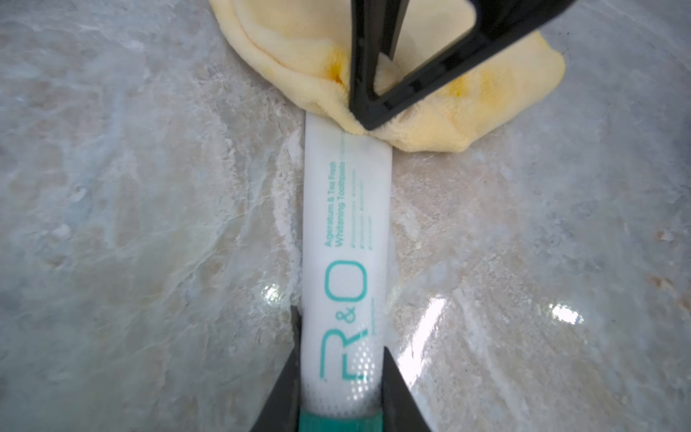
Tell me the distance from the viewpoint to the spot at pixel column 384, row 386. Use cm.
7.4cm
Checking: how far is the spot at pixel column 290, row 378 from my camera right now (cm)?
7.5cm
I'm trying to tell which is farther from the camera, the spot at pixel column 290, row 217 or the toothpaste tube near column 346, row 243.
the spot at pixel column 290, row 217
Give the depth of the yellow cloth near column 486, row 93 relative to the camera. Use cm.
12.5cm
is the spot at pixel column 319, row 125 closer than 6cm to the camera
True or false?
false
How far would I have to move to get from the toothpaste tube near column 346, row 243 to the yellow cloth near column 486, row 93 in a straight line (cm)?
10.5cm
